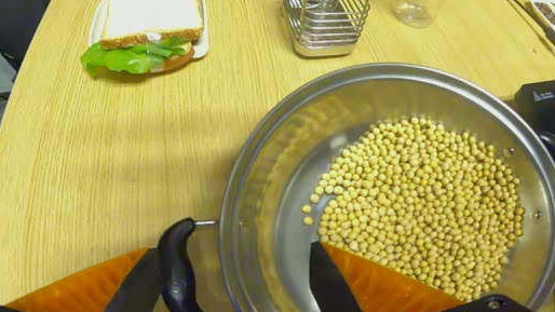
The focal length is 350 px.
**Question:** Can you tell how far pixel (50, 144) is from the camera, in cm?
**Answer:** 27.8

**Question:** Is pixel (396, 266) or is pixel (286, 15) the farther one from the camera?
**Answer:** pixel (286, 15)

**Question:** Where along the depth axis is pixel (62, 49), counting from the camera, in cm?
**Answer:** 33.2

